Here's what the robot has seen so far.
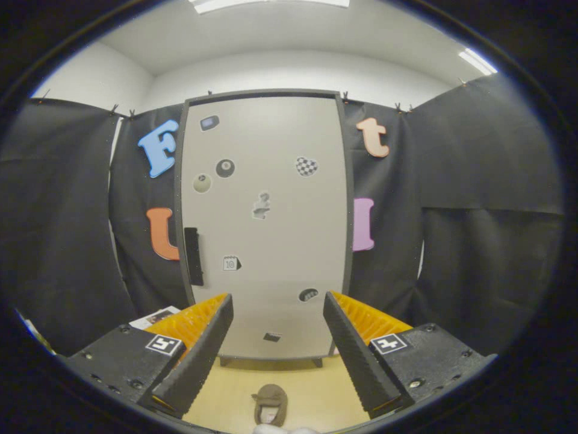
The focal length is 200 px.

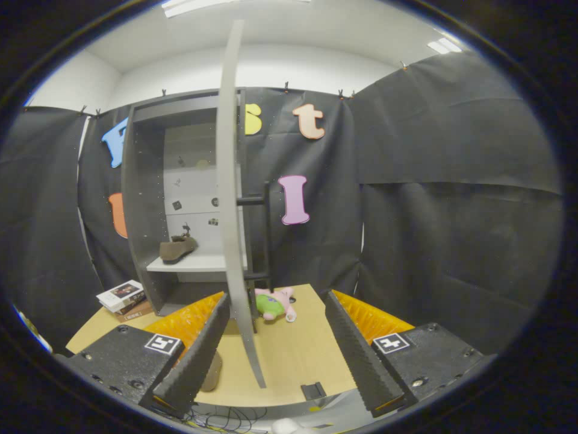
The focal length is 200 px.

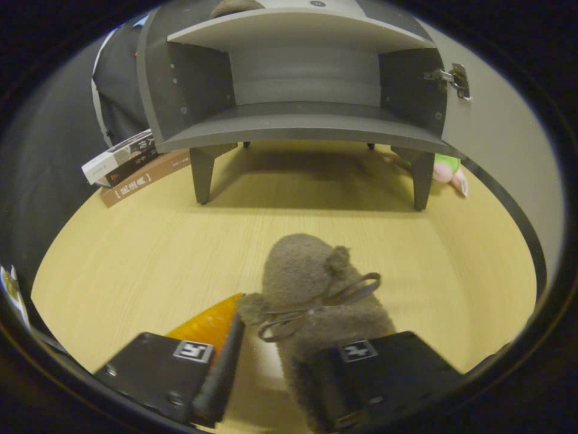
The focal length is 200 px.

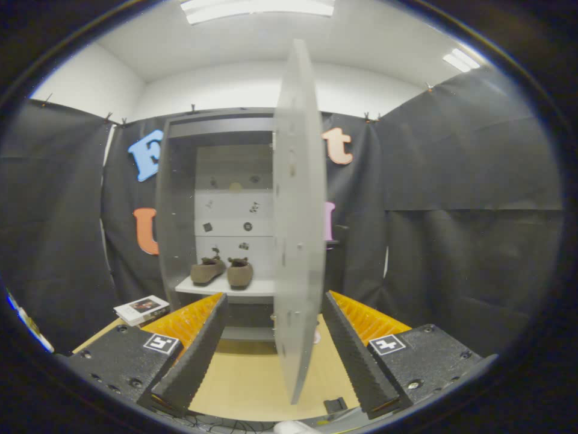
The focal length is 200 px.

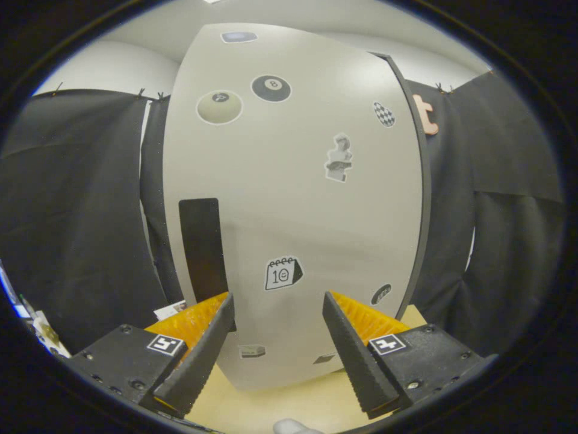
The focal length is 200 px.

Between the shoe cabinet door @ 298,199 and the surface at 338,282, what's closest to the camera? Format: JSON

{"answer": "shoe cabinet door @ 298,199"}

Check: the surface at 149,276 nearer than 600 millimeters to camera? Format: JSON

{"answer": false}

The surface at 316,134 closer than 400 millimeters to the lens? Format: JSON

{"answer": true}

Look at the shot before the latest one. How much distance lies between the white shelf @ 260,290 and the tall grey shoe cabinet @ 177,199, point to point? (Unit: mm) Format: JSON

{"answer_mm": 455}

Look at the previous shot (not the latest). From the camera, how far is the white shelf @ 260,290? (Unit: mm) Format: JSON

{"answer_mm": 565}

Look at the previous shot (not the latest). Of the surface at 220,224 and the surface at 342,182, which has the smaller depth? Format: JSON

{"answer": "surface at 220,224"}

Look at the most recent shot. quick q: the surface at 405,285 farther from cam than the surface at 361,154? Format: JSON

{"answer": true}

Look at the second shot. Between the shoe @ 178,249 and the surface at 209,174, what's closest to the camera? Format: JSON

{"answer": "shoe @ 178,249"}

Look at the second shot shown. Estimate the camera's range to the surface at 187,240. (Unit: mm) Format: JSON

{"answer_mm": 664}

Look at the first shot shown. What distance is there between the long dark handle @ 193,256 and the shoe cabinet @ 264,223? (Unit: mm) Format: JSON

{"answer_mm": 182}

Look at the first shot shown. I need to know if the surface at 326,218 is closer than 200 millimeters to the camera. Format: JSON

{"answer": false}

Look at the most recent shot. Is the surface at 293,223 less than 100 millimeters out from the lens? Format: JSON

{"answer": false}

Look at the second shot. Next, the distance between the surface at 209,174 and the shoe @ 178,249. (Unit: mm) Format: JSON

{"answer_mm": 384}

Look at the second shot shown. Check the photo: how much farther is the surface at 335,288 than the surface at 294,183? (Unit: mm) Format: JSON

{"answer_mm": 187}

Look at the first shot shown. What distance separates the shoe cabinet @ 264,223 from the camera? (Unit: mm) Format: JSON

{"answer_mm": 394}

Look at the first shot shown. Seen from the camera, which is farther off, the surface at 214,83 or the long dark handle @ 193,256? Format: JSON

{"answer": "surface at 214,83"}

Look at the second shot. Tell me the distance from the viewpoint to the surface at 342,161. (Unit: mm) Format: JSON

{"answer_mm": 1136}

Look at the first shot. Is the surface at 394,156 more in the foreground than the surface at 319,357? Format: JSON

{"answer": false}

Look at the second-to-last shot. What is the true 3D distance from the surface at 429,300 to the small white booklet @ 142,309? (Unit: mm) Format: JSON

{"answer_mm": 1376}

